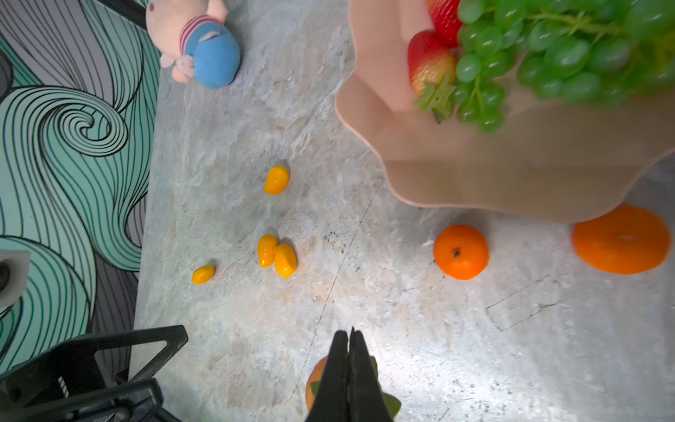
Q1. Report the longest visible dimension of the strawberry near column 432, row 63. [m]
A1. 0.069 m.

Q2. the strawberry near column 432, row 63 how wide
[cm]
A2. 3.8 cm.

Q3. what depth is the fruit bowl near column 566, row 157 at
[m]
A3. 0.162 m.

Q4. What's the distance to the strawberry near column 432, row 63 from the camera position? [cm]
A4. 20.0 cm.

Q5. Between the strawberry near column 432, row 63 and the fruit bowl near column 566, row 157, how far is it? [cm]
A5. 11.9 cm.

